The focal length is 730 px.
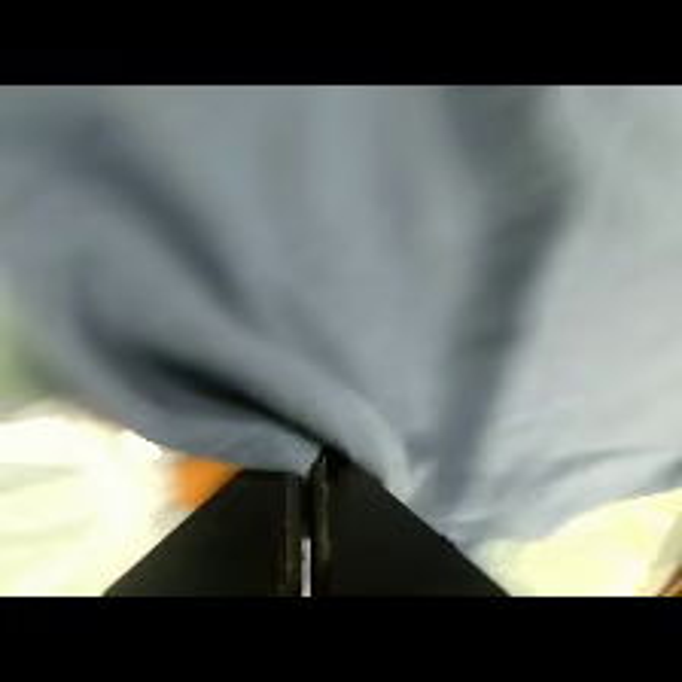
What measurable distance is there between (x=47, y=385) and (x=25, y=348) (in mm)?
10

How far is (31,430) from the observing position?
0.144 meters

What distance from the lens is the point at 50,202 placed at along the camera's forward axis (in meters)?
0.123

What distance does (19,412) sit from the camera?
14.0cm

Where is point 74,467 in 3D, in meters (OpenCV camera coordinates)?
(-0.052, 0.025, 0.157)

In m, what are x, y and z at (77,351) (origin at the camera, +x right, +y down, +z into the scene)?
(-0.046, 0.000, 0.139)

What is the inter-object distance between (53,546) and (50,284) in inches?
2.64

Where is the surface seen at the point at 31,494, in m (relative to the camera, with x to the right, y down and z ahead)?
(-0.060, 0.030, 0.154)

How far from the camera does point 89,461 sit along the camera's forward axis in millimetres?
158

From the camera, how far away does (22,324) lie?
0.131 m

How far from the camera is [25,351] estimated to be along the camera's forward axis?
0.134 m

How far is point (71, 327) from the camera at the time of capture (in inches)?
5.35

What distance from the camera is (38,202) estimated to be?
12.2 centimetres

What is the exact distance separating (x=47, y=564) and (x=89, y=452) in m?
0.032

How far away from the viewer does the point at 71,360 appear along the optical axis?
0.139 metres
